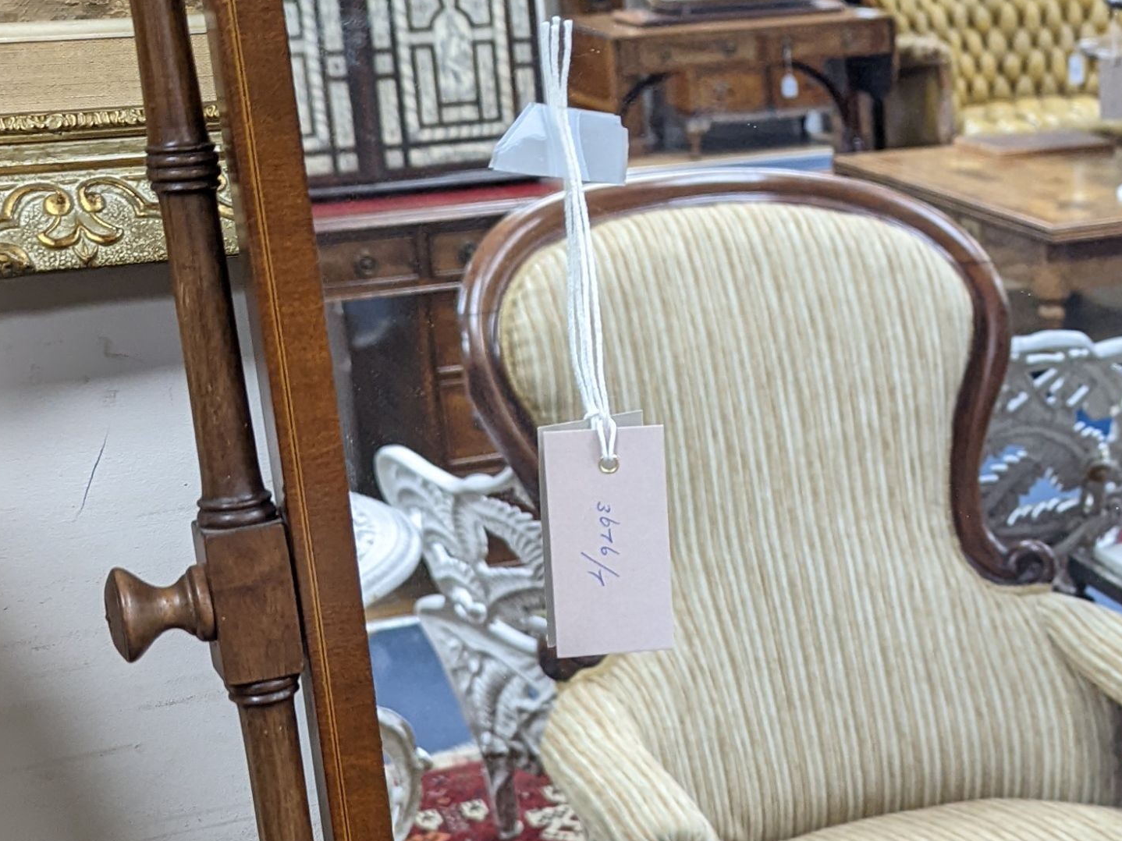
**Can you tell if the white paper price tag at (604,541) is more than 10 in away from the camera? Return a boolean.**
true

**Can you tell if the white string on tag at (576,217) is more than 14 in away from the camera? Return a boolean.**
true

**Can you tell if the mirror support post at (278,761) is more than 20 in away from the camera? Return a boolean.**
true

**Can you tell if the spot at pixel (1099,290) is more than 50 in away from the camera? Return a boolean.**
false

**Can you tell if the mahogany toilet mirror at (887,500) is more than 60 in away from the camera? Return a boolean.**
false

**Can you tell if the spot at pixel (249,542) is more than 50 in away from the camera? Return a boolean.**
false

